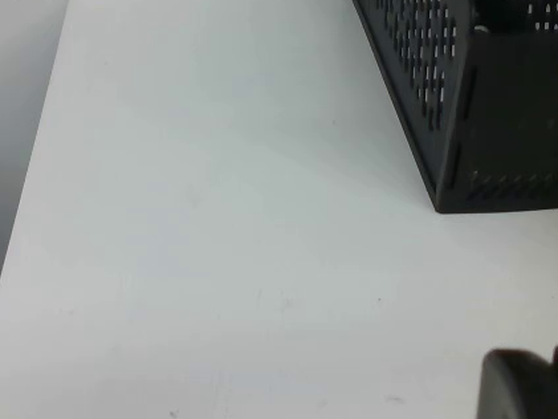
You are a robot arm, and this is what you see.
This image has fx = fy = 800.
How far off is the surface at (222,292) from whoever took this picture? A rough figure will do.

Approx. 34 centimetres

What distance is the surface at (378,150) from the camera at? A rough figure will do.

Approx. 43 centimetres

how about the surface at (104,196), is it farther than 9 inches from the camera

Yes

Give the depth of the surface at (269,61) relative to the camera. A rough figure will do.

Approx. 49 centimetres

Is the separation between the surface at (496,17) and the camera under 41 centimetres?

No

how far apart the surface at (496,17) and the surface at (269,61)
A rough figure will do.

Approx. 16 centimetres

